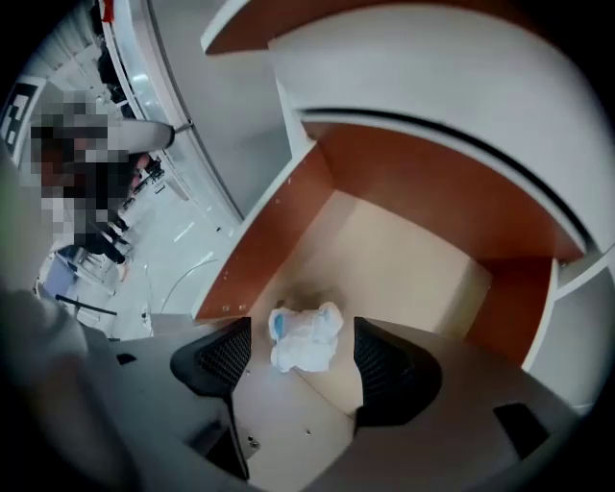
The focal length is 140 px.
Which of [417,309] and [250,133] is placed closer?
[417,309]

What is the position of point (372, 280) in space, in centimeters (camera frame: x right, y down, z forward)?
(8.3, 4.0, 17.3)

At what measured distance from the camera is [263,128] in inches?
16.38

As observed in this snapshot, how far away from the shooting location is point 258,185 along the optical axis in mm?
536

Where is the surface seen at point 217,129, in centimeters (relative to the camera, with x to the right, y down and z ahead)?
(-25.7, -34.4, 31.1)

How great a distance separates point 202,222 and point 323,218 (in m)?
1.04

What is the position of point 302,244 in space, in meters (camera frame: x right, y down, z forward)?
(-0.007, -0.006, 0.219)

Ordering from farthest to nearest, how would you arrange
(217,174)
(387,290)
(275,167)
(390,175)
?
(275,167) > (217,174) > (387,290) > (390,175)

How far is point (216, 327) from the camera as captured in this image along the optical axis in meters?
0.06

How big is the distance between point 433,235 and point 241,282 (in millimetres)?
263

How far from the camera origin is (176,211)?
3.519 ft

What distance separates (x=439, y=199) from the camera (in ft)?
0.37

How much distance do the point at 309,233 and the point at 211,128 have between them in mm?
425

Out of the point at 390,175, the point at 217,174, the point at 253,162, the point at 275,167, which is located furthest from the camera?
the point at 275,167

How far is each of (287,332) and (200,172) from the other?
1.633ft

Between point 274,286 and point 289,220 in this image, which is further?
point 274,286

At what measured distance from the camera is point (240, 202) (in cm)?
50.8

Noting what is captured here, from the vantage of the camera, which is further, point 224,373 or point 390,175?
point 390,175

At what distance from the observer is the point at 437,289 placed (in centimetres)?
14.0

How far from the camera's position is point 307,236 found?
0.22 metres

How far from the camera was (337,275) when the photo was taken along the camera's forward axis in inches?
7.47

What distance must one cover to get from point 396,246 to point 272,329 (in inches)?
7.66

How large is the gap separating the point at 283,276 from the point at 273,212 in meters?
0.10
